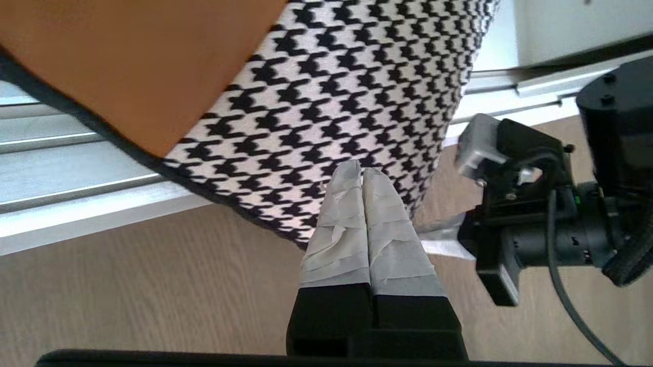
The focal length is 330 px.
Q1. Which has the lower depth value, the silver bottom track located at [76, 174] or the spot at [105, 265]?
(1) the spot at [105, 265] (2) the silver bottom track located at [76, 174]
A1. 2

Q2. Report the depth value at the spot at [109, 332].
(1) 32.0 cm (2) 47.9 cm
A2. 1

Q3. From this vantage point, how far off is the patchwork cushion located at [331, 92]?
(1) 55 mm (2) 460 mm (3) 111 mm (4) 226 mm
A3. 4

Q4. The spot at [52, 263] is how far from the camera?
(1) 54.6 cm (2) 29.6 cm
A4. 2

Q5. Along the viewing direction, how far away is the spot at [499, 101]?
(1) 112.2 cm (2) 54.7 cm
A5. 2

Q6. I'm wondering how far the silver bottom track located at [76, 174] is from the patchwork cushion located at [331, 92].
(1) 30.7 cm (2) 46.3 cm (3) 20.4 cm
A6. 3

